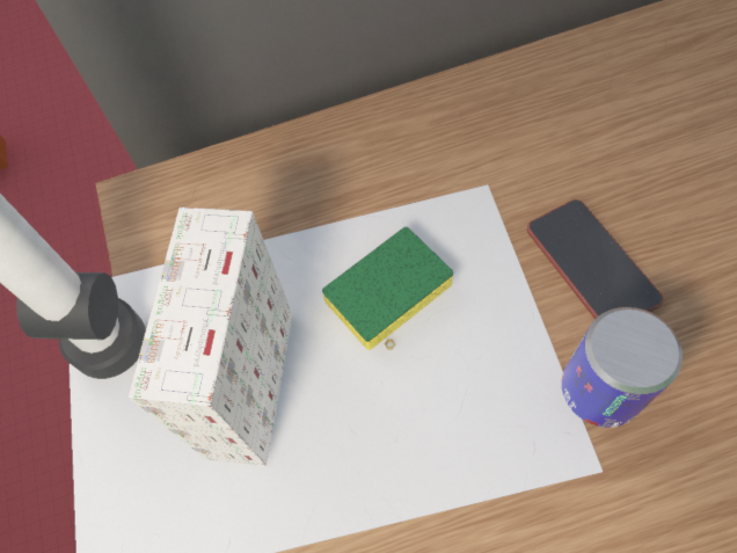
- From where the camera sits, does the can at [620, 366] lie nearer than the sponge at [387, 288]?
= Yes.
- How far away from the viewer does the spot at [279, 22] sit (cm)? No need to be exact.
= 101
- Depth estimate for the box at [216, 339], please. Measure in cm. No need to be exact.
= 48
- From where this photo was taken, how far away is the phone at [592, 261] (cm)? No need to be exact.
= 71
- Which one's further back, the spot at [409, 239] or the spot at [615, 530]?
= spot at [409, 239]
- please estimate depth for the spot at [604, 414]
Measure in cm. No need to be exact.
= 60
